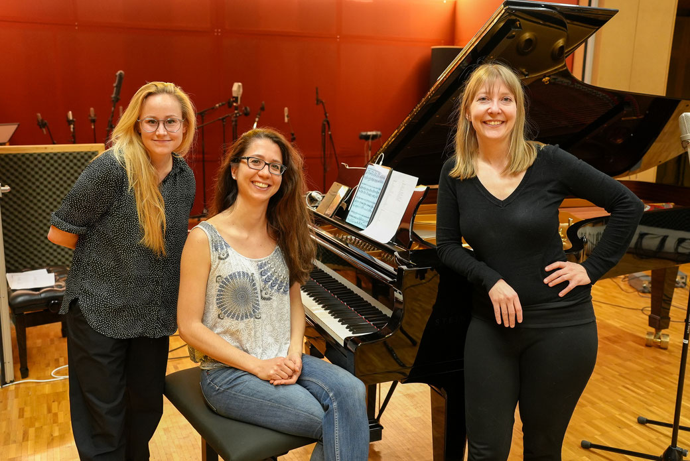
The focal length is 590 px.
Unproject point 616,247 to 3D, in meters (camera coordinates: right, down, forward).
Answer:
(0.86, 0.05, 1.88)

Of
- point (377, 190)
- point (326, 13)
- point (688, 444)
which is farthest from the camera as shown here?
point (326, 13)

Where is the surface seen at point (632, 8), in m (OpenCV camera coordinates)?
(3.02, -2.34, 6.19)

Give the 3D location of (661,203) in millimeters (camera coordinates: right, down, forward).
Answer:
(2022, -170, 3766)

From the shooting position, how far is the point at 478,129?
1869mm

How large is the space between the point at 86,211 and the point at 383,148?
1.45 m

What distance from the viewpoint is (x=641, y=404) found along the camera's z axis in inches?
131

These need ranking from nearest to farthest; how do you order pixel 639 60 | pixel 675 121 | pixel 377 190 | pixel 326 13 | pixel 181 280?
pixel 181 280
pixel 377 190
pixel 675 121
pixel 639 60
pixel 326 13

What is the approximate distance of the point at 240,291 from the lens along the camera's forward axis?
1.89 meters

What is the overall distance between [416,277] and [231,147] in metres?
0.78

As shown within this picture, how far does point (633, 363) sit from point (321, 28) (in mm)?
5753

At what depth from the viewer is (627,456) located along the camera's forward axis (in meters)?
2.80

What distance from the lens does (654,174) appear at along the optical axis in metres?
6.49

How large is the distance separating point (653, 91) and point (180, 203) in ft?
20.0

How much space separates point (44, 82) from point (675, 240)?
21.5 ft

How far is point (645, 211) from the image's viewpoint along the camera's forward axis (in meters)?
3.10

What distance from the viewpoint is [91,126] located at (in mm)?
6996

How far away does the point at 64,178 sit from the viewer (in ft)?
14.2

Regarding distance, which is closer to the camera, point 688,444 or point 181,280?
point 181,280

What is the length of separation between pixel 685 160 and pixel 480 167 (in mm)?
5389

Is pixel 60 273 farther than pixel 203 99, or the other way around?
pixel 203 99

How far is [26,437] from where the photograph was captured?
2.92m
